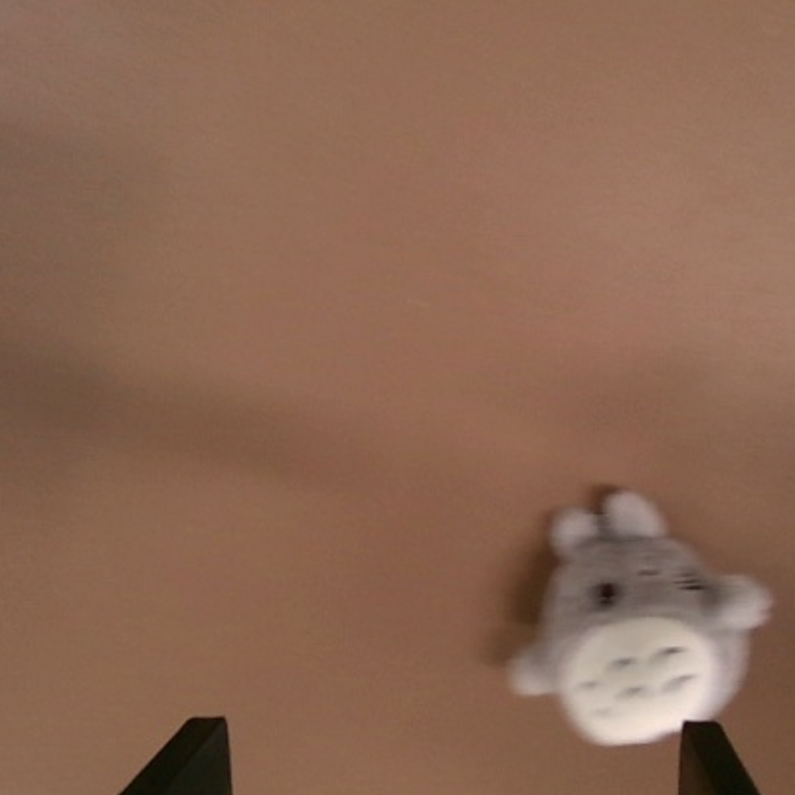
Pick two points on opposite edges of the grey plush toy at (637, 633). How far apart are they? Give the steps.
Actual span ≈ 9.2 cm
Opposite edges: (554, 577), (731, 697)
Apparent span = sqrt((731 - 554)^2 + (697 - 577)^2) = 214 px
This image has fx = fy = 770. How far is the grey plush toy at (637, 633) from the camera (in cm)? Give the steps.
Distance from the camera = focal length * actual span / apparent span = 770 * 9.2 / 214 = 33.1 cm
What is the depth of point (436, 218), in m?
0.310
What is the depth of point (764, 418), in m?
0.358
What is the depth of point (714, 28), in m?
0.301
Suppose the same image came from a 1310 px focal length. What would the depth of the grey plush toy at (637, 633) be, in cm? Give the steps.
Distance from the camera = focal length * actual span / apparent span = 1310 * 9.2 / 214 = 56.3 cm
